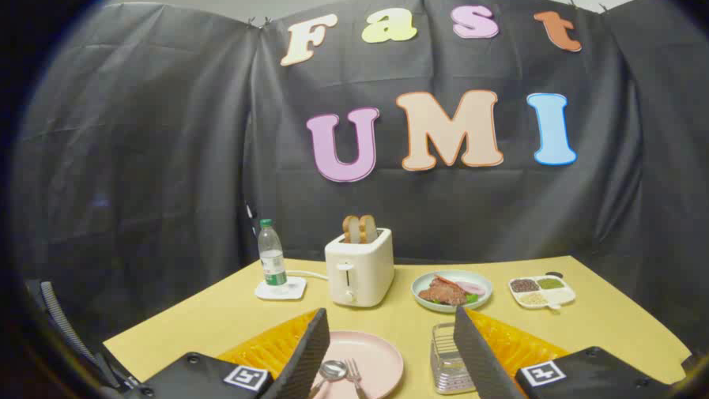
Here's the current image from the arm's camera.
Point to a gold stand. no gold stand in this image
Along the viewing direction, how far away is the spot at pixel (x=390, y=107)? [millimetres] 869 millimetres
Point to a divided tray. (x=541, y=291)
